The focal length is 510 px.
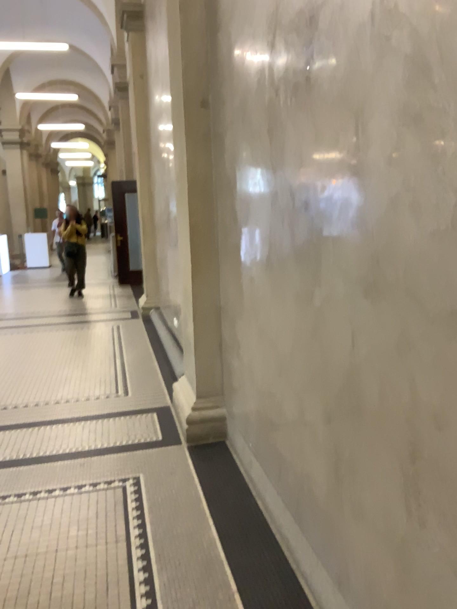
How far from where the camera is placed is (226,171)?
2846mm

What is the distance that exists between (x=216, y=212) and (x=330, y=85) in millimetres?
1658

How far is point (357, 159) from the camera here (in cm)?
141

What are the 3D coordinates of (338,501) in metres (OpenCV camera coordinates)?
(0.36, 0.66, 1.70)

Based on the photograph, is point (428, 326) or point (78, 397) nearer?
point (428, 326)

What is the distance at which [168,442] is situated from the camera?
11.2 feet

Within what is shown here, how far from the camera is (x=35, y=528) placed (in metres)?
2.51

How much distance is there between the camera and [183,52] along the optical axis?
327 centimetres

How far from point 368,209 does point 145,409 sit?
301 centimetres

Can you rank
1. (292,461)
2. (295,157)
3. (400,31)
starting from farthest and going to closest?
(292,461), (295,157), (400,31)

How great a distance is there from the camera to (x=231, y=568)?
7.19 ft

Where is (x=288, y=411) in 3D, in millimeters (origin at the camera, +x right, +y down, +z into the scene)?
(247, 460, 2158)

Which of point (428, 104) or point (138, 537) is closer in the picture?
point (428, 104)

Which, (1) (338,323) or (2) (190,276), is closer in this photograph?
(1) (338,323)

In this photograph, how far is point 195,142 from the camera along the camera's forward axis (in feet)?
10.7

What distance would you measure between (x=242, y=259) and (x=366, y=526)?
4.90 feet

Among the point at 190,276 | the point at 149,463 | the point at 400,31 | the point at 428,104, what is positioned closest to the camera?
the point at 428,104

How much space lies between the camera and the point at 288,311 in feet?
6.78

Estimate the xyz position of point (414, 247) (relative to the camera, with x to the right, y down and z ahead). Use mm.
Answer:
(427, -128, 1181)

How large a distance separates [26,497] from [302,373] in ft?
5.91

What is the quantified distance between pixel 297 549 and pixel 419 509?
3.45 feet

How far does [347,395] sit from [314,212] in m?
0.62

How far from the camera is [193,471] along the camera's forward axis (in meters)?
3.02
